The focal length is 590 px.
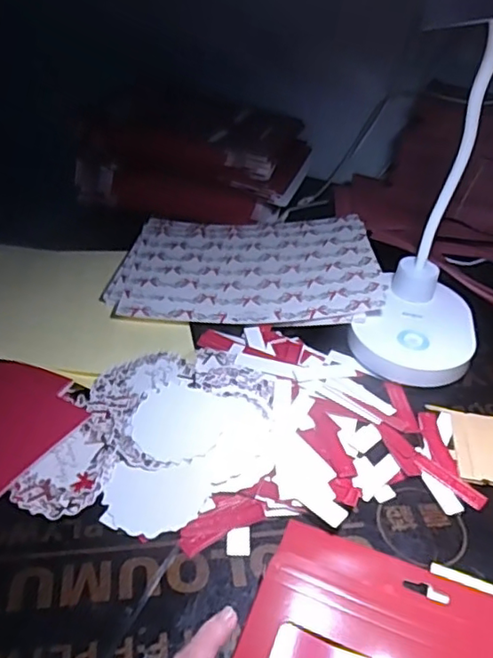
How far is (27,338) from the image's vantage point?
1.715 feet

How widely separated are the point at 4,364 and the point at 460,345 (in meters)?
0.403

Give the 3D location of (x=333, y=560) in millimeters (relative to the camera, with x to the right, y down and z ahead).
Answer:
(57, 152, 389)

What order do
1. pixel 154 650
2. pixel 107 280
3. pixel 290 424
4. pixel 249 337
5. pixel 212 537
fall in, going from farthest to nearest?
pixel 107 280
pixel 249 337
pixel 290 424
pixel 212 537
pixel 154 650

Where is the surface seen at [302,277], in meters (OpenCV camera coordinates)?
(0.059, -0.054, 0.623)

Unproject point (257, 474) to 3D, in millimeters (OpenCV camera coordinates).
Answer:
(8, 107, 436)

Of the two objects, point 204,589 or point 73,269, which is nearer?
point 204,589

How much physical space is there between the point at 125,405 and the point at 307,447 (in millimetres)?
147

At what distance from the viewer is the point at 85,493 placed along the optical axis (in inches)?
16.41

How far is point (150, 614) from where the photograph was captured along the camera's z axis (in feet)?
1.174

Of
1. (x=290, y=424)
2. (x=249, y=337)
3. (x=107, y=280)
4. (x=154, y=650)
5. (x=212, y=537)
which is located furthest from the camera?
(x=107, y=280)

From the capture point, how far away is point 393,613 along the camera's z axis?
0.365 m

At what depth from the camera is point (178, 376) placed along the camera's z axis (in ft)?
1.619

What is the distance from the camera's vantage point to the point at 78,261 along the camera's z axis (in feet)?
2.144

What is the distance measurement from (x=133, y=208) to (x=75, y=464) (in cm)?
44.0

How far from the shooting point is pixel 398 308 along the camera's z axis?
58.6cm

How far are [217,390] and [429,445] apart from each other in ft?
0.586

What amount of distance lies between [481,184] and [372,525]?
44.8cm

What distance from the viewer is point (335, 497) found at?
16.53 inches

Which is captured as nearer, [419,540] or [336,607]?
[336,607]

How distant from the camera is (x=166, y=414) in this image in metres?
0.463

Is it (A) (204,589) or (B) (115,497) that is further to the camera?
(B) (115,497)

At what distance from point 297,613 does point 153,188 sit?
0.582 m
